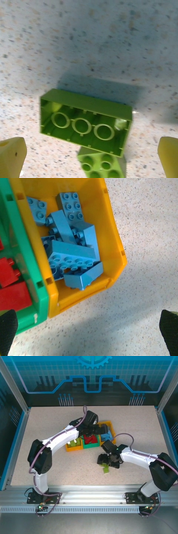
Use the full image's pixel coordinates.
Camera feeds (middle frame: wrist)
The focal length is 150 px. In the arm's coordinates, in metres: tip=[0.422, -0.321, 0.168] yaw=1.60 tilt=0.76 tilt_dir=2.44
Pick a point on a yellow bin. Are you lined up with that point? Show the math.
Yellow bin: at (113, 237)
Where the gripper would land if lowered vertically: (50, 300)
Offset right in the image ≈ 0.088 m
Offset up in the image ≈ 0.078 m
Image right, in the arm's axes = (cos(yaw), sin(yaw)) = (cos(1.60), sin(1.60)) = (-0.029, 1.000)
Image up, in the arm's axes = (-sin(yaw), cos(yaw)) = (-1.000, -0.029)
Move = offset right × image right + offset up × image up = 0.088 × (-0.029, 1.000) + 0.078 × (-1.000, -0.029) = (-0.081, 0.086) m
Target = tip + move = (0.422, -0.321) + (-0.081, 0.086) = (0.341, -0.235) m
Length of the move = √((-0.081)² + 0.086²) = 0.118 m
Lined up (within 0.02 m)? 0.118 ≥ 0.02, so no
